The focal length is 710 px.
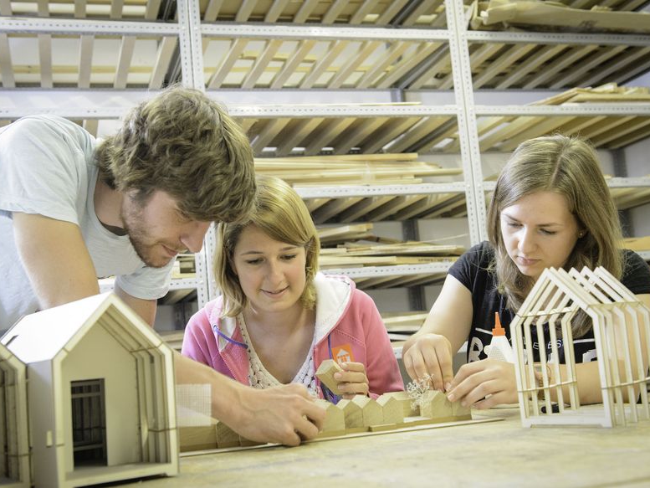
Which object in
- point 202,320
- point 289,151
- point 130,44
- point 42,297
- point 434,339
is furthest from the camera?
point 289,151

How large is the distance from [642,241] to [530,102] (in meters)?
1.29

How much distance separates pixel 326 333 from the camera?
183 centimetres

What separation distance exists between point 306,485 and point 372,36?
8.97 feet

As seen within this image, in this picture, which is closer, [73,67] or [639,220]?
[73,67]

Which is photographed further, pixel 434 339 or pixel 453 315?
pixel 453 315

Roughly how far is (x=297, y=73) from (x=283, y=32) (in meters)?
0.76

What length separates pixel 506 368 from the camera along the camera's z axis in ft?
4.54

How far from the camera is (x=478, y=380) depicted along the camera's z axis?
1.34 m

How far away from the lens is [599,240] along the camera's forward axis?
5.52ft

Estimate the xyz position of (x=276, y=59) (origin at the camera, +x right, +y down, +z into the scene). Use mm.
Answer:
(-249, -945, 3659)

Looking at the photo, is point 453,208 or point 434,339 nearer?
point 434,339

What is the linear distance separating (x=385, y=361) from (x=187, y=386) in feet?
3.03

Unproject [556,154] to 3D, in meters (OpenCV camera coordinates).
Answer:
(0.56, -0.22, 1.73)

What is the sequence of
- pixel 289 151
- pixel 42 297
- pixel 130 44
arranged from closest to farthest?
pixel 42 297 < pixel 130 44 < pixel 289 151

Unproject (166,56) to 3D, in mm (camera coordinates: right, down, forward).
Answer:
(-700, -830, 3157)

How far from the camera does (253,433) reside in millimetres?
1131

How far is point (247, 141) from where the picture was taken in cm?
153

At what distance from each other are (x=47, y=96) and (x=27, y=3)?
49cm

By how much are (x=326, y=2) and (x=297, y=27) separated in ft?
0.90

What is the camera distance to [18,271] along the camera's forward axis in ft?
4.74

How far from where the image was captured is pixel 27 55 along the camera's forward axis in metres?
3.42

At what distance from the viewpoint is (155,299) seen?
6.36 ft
